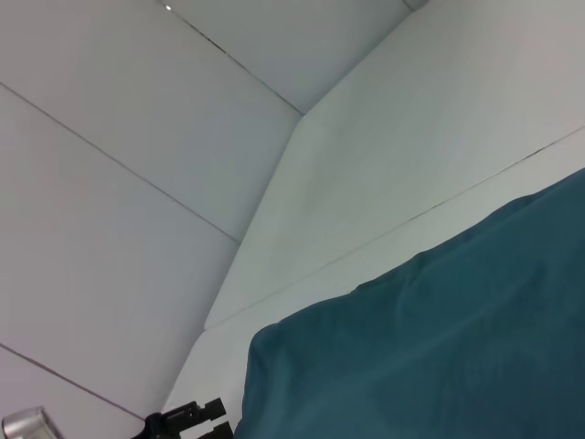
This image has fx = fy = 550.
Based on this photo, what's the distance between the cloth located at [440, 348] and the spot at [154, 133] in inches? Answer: 33.8
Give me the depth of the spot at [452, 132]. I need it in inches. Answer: 24.2
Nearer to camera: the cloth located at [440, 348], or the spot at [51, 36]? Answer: cloth located at [440, 348]
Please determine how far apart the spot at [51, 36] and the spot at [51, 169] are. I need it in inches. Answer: 10.8
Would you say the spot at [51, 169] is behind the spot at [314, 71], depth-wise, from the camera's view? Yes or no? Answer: no
